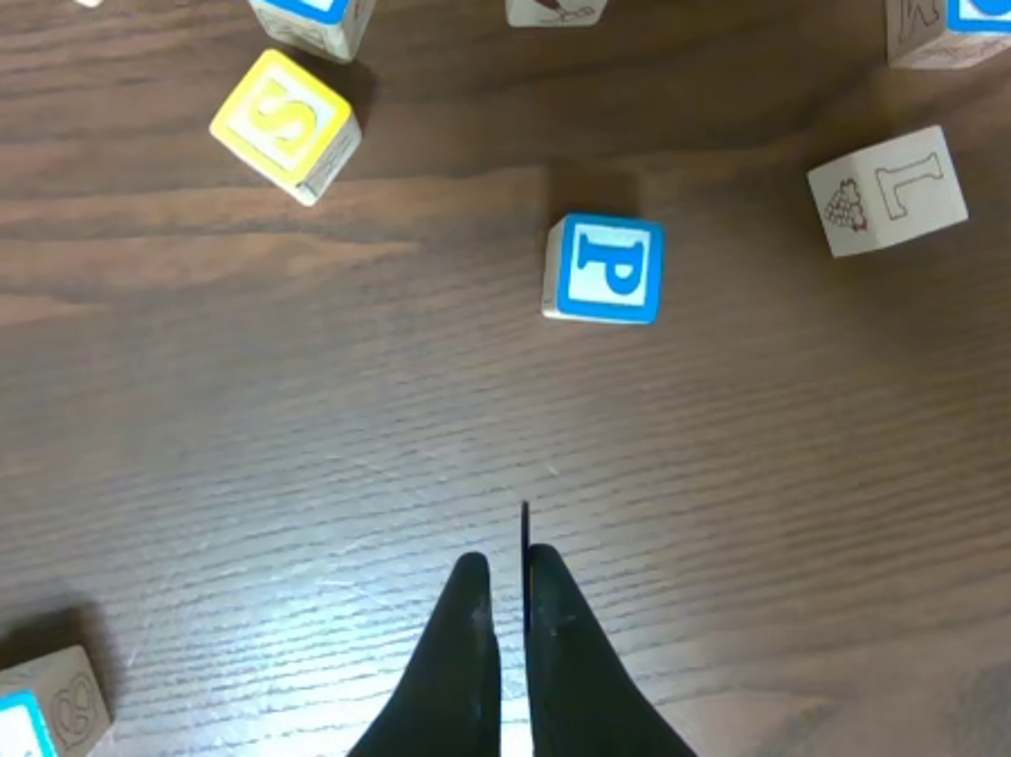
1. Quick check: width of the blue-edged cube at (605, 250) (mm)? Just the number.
34
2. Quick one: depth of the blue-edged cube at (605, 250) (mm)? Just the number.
209
